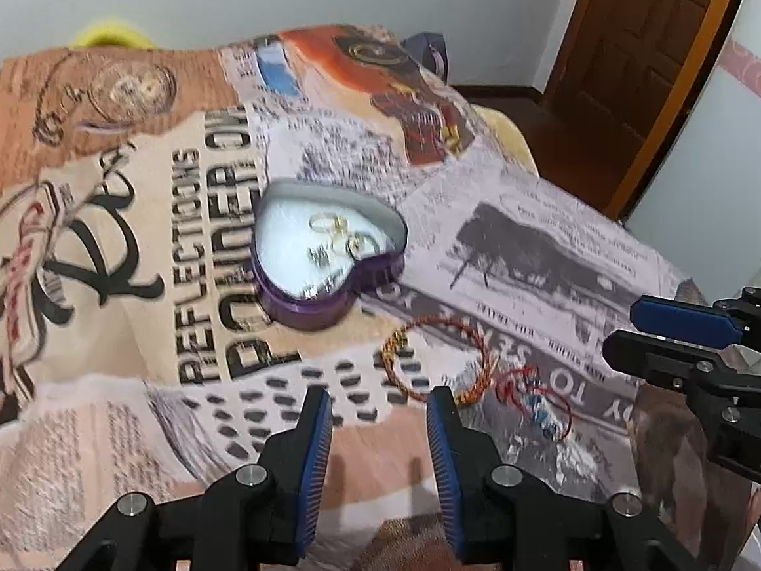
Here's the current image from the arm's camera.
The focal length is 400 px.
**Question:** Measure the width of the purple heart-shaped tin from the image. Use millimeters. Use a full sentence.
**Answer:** The width across the purple heart-shaped tin works out to 97 mm.

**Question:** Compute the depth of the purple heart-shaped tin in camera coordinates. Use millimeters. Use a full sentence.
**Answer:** The camera's distance to the purple heart-shaped tin comes out to 235 mm.

